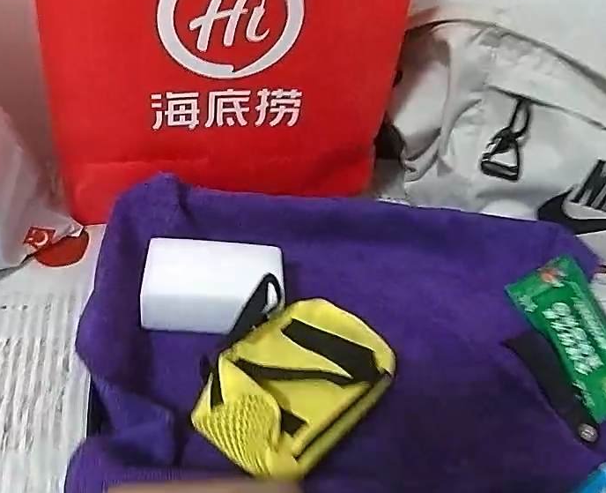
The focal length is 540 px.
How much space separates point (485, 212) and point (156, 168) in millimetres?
247

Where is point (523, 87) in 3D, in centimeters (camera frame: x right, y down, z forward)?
(16.0, -12.4, 36.6)

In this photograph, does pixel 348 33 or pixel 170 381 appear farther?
pixel 348 33

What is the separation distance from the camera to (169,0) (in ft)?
0.941

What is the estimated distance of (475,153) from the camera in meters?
0.390

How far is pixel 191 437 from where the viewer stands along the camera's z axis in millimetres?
255

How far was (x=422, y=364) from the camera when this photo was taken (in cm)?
31.9

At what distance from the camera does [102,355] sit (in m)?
0.250

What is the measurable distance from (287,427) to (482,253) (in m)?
0.228

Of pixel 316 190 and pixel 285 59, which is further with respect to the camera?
pixel 316 190

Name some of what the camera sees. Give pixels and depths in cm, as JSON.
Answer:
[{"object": "purple knitted cloth", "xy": [424, 288], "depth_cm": 36.8}, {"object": "green sachet", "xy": [573, 342], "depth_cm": 33.6}, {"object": "white foam block", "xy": [213, 280], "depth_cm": 30.2}, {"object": "red paper bag", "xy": [231, 15], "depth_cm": 30.2}]

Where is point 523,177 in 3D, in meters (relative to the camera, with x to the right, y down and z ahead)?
(0.166, -0.058, 0.387)

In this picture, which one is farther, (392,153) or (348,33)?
(392,153)

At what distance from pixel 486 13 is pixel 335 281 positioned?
0.739 ft

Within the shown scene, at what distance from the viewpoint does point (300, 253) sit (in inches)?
14.71

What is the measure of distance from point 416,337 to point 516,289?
0.353ft

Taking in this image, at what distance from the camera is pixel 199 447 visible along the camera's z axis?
0.249 meters

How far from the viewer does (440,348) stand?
329 millimetres
